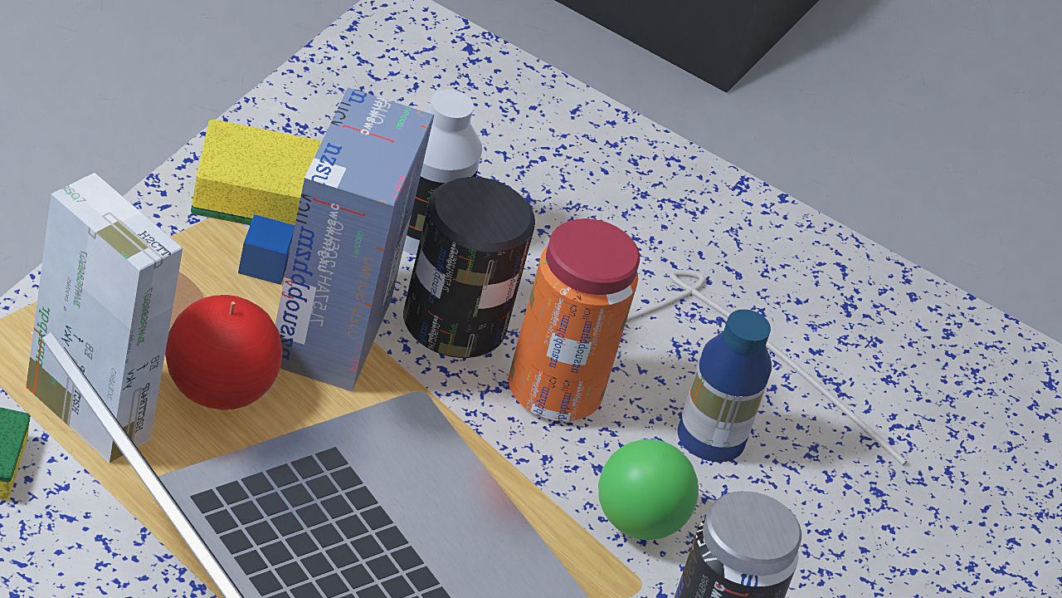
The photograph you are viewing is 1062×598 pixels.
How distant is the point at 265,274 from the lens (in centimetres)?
228.5

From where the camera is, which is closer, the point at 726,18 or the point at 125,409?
the point at 125,409

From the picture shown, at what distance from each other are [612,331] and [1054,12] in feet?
5.84

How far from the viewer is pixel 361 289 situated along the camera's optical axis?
2.17 metres

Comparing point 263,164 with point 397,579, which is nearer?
point 397,579

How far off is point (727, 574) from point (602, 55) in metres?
1.66

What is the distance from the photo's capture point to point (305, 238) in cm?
214.8

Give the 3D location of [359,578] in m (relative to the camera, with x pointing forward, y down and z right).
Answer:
(2.090, 0.178, -0.109)

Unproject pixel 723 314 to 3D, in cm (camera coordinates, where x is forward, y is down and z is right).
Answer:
(235.7, 1.1, 13.8)

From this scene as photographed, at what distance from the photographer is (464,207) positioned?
87.42 inches

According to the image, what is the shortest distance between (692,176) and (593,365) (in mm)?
302

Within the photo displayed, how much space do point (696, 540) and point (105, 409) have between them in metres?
0.38

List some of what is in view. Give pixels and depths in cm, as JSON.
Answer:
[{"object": "jar", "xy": [574, 320], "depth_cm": 217.5}]

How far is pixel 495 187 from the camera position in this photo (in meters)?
2.24

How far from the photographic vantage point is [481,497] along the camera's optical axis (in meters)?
2.16

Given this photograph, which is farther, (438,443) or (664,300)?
(664,300)

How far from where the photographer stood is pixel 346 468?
7.080 feet

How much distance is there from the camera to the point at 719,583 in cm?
202.6
